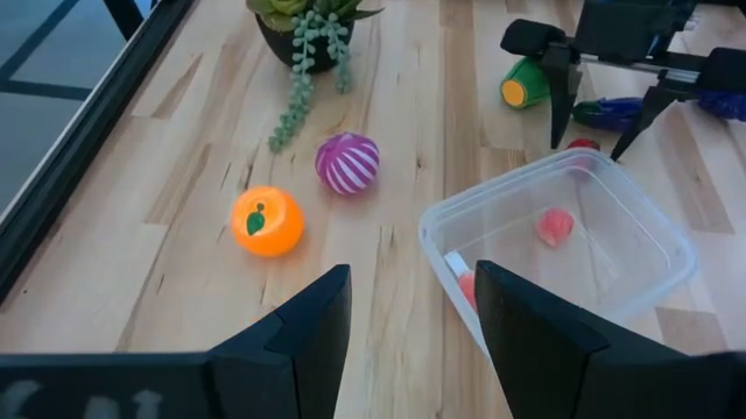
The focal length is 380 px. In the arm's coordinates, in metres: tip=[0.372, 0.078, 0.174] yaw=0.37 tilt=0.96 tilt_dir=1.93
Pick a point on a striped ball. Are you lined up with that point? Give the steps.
Striped ball: at (347, 151)
Spot straight below the gripper: (385, 392)
Gap right in the picture ≈ -0.031 m
Gap up in the picture ≈ 0.168 m
Picture right, in the arm's axes = (cos(yaw), sin(yaw)) = (cos(0.37), sin(0.37)) = (0.932, 0.362)
Picture up, in the arm's axes = (-sin(yaw), cos(yaw)) = (-0.362, 0.932)
Move = gap right × picture right + gap up × picture up = -0.031 × (0.932, 0.362) + 0.168 × (-0.362, 0.932) = (-0.090, 0.145) m
New position = tip + move = (0.372, 0.078) + (-0.090, 0.145) = (0.282, 0.223) m
Length of the move = √((-0.090)² + 0.145²) = 0.171 m
Lined up (within 0.02 m)? 0.171 ≥ 0.02, so no
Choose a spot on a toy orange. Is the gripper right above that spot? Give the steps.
Toy orange: at (265, 214)
Spot straight below the gripper: (385, 392)
Gap right in the picture ≈ -0.089 m
Gap up in the picture ≈ 0.108 m
Picture right, in the arm's axes = (cos(yaw), sin(yaw)) = (cos(0.37), sin(0.37)) = (0.932, 0.362)
Picture up, in the arm's axes = (-sin(yaw), cos(yaw)) = (-0.362, 0.932)
Move = gap right × picture right + gap up × picture up = -0.089 × (0.932, 0.362) + 0.108 × (-0.362, 0.932) = (-0.122, 0.068) m
New position = tip + move = (0.372, 0.078) + (-0.122, 0.068) = (0.250, 0.146) m
Length of the move = √((-0.122)² + 0.068²) = 0.140 m
Lined up (within 0.02 m)? 0.140 ≥ 0.02, so no
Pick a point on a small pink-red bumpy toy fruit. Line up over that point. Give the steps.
Small pink-red bumpy toy fruit: at (555, 222)
Spot straight below the gripper: (385, 392)
Gap right in the picture ≈ 0.138 m
Gap up in the picture ≈ 0.124 m
Picture right, in the arm's axes = (cos(yaw), sin(yaw)) = (cos(0.37), sin(0.37)) = (0.932, 0.362)
Picture up, in the arm's axes = (-sin(yaw), cos(yaw)) = (-0.362, 0.932)
Move = gap right × picture right + gap up × picture up = 0.138 × (0.932, 0.362) + 0.124 × (-0.362, 0.932) = (0.084, 0.166) m
New position = tip + move = (0.372, 0.078) + (0.084, 0.166) = (0.456, 0.244) m
Length of the move = √(0.084² + 0.166²) = 0.186 m
Lined up before moving (within 0.02 m)? 0.186 ≥ 0.02, so no
